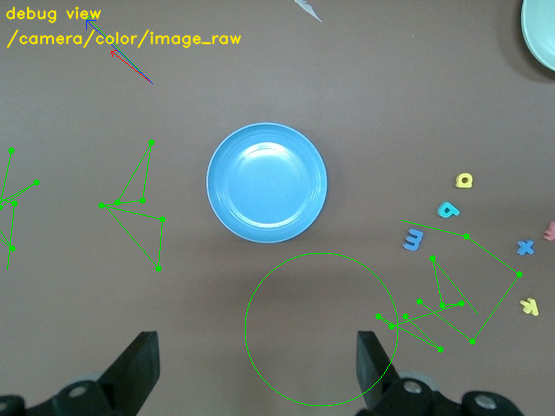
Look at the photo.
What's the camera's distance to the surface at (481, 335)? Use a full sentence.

The surface at (481, 335) lies at roughly 0.611 m from the camera.

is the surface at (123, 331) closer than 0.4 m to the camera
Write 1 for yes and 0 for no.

0

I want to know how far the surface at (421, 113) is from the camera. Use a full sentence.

The surface at (421, 113) lies at roughly 0.552 m from the camera.

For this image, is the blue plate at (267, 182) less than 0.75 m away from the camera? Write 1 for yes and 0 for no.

1

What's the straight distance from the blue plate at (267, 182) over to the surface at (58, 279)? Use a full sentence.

The 3D distance between the blue plate at (267, 182) and the surface at (58, 279) comes to 0.422 m.

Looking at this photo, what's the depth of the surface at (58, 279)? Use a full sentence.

From the lens, the surface at (58, 279) is about 0.608 m away.

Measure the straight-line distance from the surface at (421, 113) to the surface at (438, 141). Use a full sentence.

The direct distance between the surface at (421, 113) and the surface at (438, 141) works out to 0.055 m.

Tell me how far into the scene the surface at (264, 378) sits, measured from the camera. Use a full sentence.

From the lens, the surface at (264, 378) is about 0.631 m away.

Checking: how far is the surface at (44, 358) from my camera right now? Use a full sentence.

Judging by eye, the surface at (44, 358) is 0.633 m from the camera.

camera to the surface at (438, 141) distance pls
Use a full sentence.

The camera is separated from the surface at (438, 141) by 0.559 m.

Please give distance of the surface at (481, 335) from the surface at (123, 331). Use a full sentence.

Between the surface at (481, 335) and the surface at (123, 331), the distance is 0.662 m.

